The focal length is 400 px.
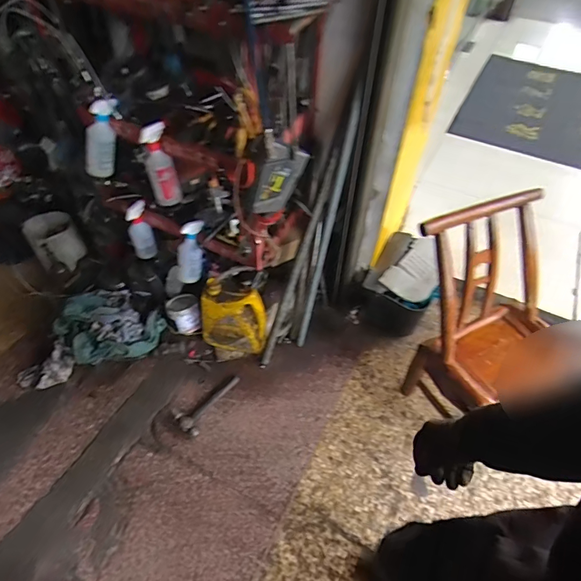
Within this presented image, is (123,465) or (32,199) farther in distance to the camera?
(32,199)

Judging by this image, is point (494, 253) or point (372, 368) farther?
point (372, 368)

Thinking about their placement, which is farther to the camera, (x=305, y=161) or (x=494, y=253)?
(x=494, y=253)

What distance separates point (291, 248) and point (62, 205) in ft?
3.344

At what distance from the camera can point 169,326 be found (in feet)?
5.242

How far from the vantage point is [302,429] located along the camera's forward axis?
4.549ft

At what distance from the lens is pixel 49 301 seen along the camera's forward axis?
1.564m

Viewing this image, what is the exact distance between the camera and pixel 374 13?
883 mm

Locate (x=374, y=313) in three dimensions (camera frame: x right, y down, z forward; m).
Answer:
(0.365, 0.102, 1.762)

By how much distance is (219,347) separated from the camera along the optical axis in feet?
5.100

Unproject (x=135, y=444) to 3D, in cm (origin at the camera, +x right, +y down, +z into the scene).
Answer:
(-51.4, 51.0, 134.1)

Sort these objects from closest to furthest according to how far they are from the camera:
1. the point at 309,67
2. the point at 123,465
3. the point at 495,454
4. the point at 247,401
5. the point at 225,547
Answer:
the point at 495,454 → the point at 309,67 → the point at 225,547 → the point at 123,465 → the point at 247,401

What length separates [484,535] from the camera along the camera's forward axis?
1.763ft

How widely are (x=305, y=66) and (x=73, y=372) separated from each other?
50.81 inches

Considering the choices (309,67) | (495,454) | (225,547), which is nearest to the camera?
(495,454)

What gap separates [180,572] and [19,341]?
1051 mm

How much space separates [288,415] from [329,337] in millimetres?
389

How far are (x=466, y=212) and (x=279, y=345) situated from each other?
813 millimetres

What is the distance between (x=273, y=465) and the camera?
131.2 cm

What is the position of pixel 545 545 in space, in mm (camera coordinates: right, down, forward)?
(279, 279, 443)

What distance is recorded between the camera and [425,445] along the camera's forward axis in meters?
0.594

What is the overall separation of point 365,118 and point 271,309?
2.332 feet

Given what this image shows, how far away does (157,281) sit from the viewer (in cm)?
161.6
